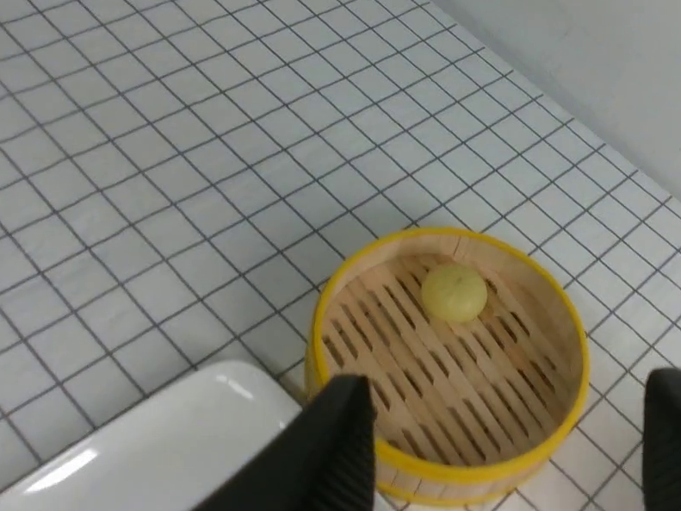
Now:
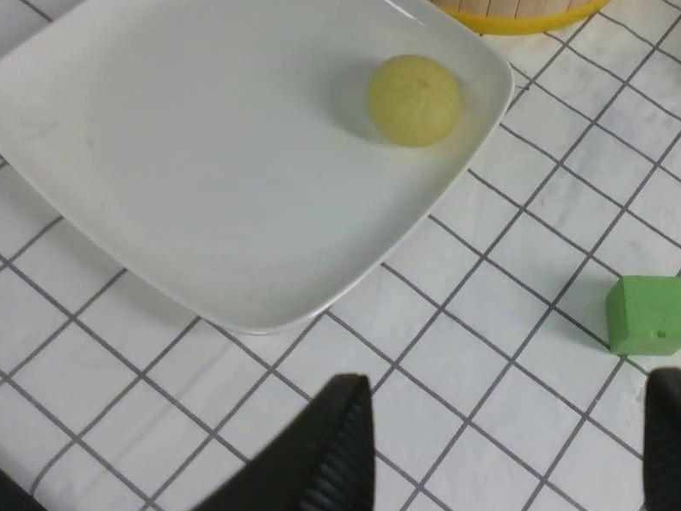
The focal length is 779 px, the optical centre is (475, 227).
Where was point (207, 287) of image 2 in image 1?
out of view
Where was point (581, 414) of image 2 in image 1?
out of view
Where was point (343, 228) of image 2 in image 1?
out of view
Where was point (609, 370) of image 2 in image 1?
out of view
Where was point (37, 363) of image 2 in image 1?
out of view
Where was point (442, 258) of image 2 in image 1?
out of view
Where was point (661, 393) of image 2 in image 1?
on the gripper
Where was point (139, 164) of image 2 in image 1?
out of view
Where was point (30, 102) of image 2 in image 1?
out of view
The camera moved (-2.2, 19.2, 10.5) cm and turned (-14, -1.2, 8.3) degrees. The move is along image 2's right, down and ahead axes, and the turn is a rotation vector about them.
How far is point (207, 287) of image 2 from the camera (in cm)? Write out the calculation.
In image 1: out of view, so can't triangulate
Depth by eye ≈ 41.0 cm
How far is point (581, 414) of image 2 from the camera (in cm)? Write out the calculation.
In image 1: out of view, so can't triangulate
Depth by eye ≈ 40.8 cm
